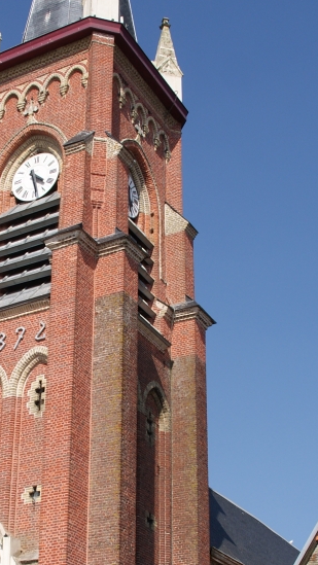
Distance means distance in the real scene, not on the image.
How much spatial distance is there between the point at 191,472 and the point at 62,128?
9.76m

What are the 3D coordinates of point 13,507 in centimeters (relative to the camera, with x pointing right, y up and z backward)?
(-330, -513, -2245)

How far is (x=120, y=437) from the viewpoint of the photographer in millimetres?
21517

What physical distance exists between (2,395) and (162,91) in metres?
11.3

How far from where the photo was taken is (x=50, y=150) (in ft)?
90.3

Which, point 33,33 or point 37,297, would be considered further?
point 33,33

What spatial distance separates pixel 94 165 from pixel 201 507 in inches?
357

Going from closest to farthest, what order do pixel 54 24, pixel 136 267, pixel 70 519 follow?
pixel 70 519 → pixel 136 267 → pixel 54 24

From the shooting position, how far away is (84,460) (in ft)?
70.3

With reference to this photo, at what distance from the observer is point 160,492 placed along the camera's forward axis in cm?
2476

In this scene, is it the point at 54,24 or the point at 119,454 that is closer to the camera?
the point at 119,454

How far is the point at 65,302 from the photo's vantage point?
2304cm

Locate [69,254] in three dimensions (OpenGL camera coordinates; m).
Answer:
(-2.09, 0.64, -23.47)

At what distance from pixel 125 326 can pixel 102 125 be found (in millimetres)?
6213

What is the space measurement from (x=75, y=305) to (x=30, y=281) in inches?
110

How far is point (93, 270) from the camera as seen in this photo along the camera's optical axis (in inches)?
942

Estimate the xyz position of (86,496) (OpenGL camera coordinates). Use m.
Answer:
(-1.53, -4.56, -21.12)

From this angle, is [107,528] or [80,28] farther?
[80,28]

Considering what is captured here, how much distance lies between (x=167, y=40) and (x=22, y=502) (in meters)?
17.8

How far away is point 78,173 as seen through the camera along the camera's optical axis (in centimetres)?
2527

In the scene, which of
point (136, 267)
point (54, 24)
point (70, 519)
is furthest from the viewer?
point (54, 24)

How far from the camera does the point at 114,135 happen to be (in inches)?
1060

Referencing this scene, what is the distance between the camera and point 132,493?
21.4m
